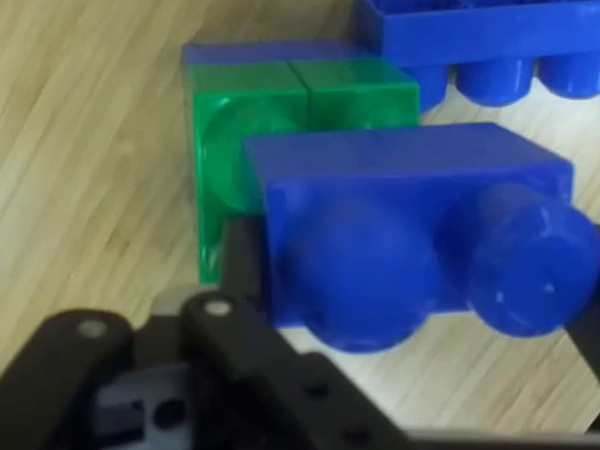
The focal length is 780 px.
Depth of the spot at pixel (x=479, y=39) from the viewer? Approximately 25.3 cm
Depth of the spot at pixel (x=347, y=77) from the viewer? Approximately 21.6 cm
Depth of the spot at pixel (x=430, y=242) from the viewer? Approximately 15.5 cm
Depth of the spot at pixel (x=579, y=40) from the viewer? Approximately 25.9 cm
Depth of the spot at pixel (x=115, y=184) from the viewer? Approximately 28.7 cm
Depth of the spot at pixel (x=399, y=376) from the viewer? Approximately 34.5 cm
